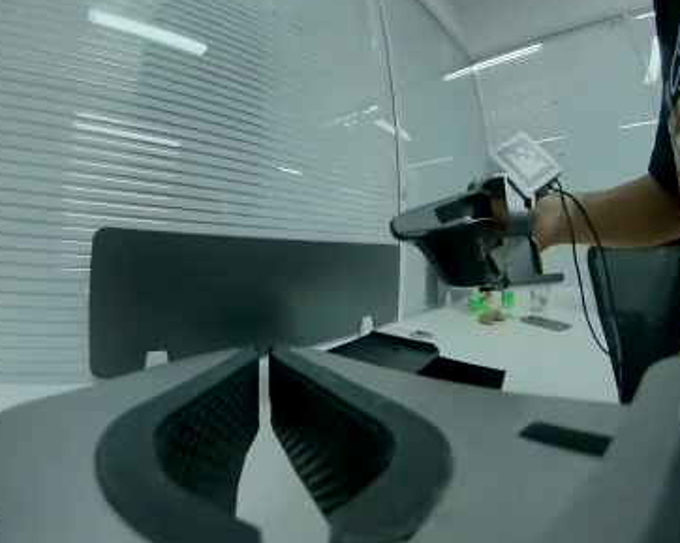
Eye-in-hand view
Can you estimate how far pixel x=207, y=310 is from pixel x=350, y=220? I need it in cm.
45.6 centimetres.
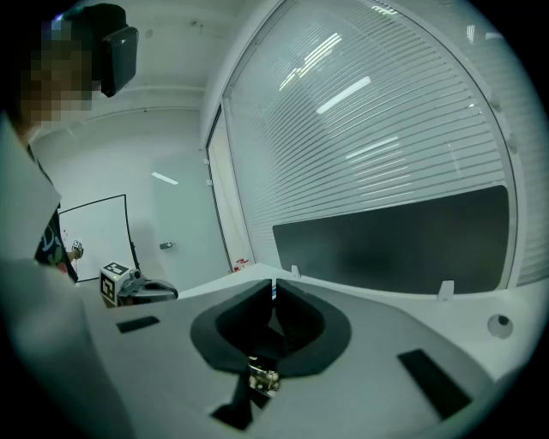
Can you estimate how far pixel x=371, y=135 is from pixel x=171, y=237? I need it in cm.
206.7 centimetres.
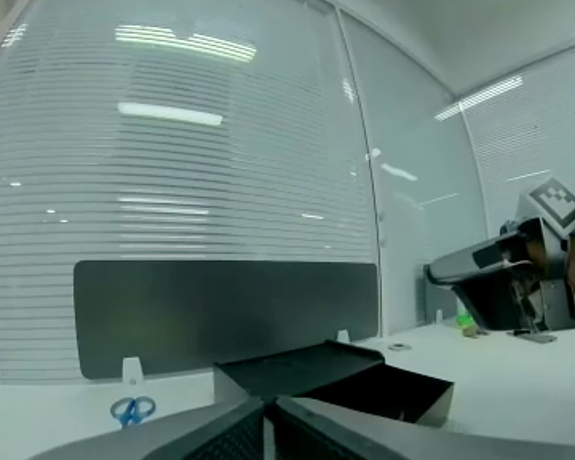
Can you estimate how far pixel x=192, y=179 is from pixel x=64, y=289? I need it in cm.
37.1 centimetres.
